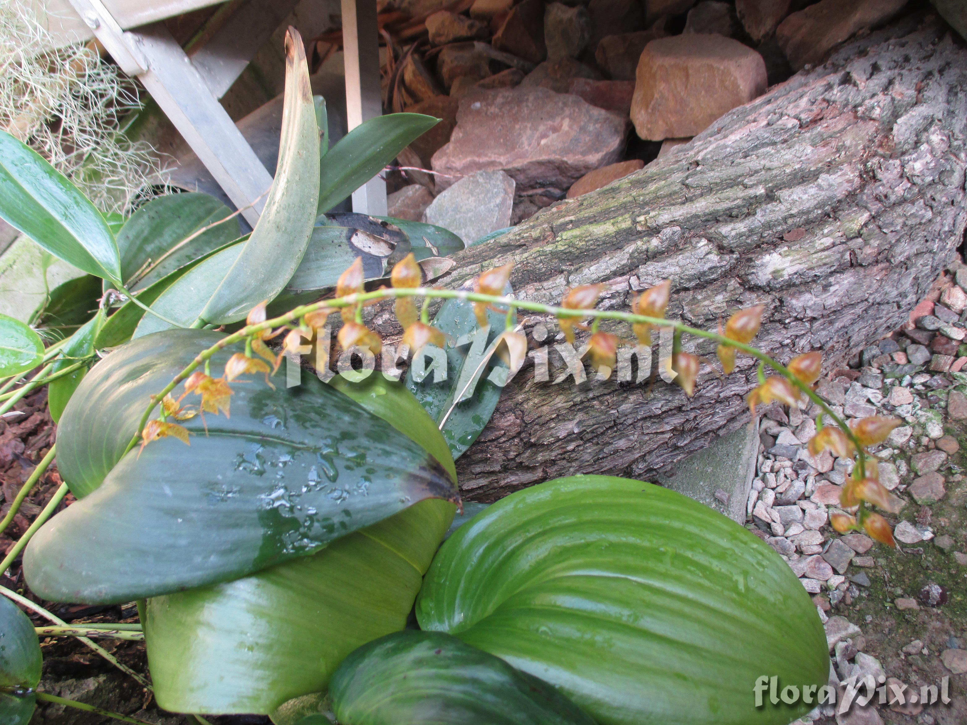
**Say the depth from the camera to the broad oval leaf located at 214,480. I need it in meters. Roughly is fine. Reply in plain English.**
The broad oval leaf located at 214,480 is at a depth of 0.32 m.

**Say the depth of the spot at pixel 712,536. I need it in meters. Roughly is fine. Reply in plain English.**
The spot at pixel 712,536 is at a depth of 0.37 m.

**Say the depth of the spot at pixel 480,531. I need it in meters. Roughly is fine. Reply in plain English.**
The spot at pixel 480,531 is at a depth of 0.41 m.

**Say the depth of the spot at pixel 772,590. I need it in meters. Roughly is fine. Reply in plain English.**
The spot at pixel 772,590 is at a depth of 0.35 m.

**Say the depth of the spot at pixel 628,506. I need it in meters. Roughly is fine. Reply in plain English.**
The spot at pixel 628,506 is at a depth of 0.38 m.

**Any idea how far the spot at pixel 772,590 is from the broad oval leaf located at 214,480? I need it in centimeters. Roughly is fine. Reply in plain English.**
The direct distance between the spot at pixel 772,590 and the broad oval leaf located at 214,480 works out to 30 cm.

